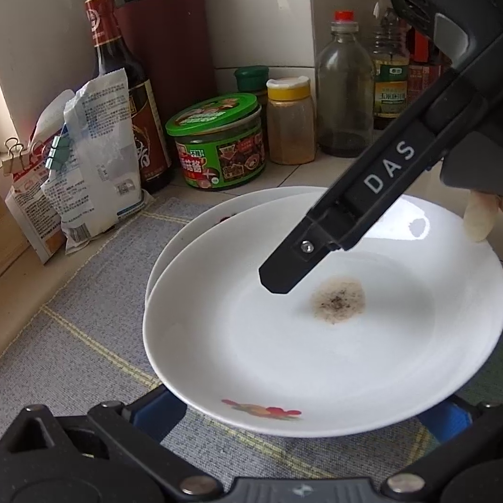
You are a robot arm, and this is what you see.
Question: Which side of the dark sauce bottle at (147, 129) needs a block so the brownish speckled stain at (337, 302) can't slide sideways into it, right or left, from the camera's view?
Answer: right

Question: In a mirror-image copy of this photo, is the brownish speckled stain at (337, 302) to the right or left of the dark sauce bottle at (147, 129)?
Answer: left

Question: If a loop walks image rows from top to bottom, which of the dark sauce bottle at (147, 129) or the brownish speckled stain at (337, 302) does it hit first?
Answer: the dark sauce bottle

